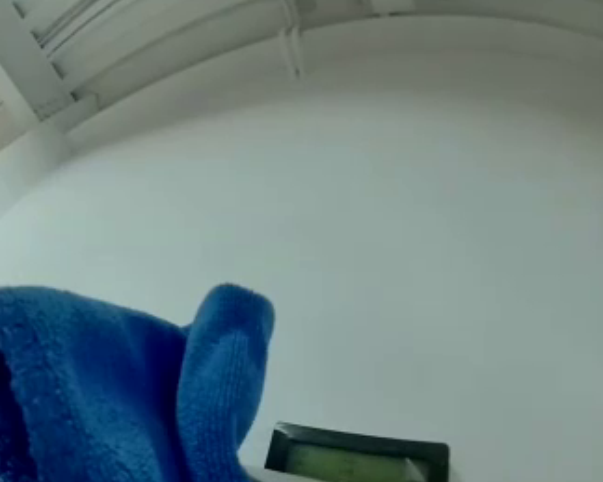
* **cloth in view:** True.
